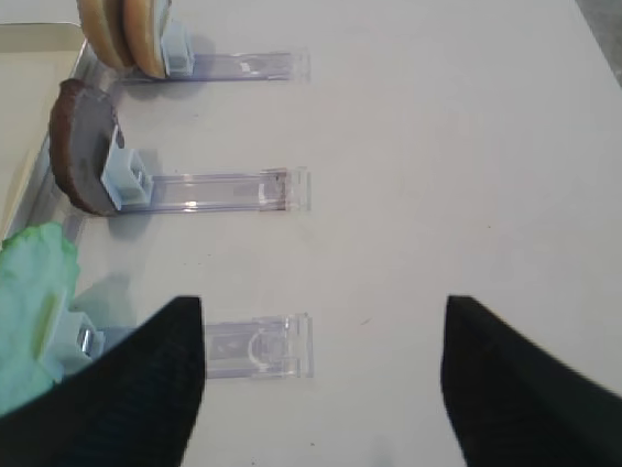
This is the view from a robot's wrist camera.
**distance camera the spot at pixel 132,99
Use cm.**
47.8 centimeters

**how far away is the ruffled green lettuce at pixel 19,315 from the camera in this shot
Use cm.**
26.9 centimeters

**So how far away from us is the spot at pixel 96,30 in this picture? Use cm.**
41.6 centimeters

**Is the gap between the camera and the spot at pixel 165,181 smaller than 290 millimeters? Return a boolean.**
false

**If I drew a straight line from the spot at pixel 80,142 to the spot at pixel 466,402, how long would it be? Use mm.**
306 millimeters

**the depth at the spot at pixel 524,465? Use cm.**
7.9 centimeters

